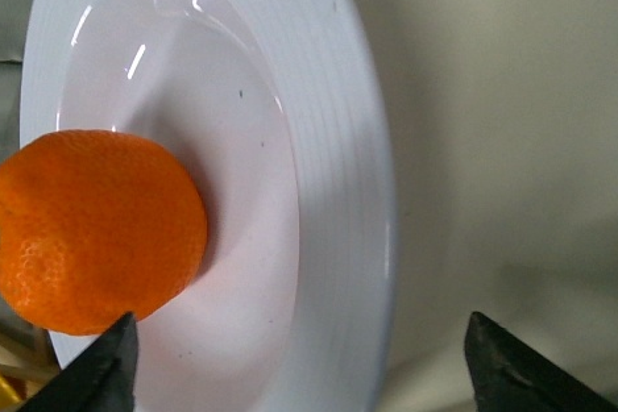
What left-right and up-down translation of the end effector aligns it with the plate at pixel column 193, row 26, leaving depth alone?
27 mm left / 33 mm up
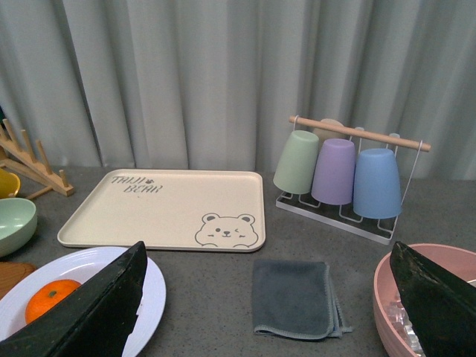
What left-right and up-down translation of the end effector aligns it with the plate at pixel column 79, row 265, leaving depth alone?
252 mm left / 267 mm down
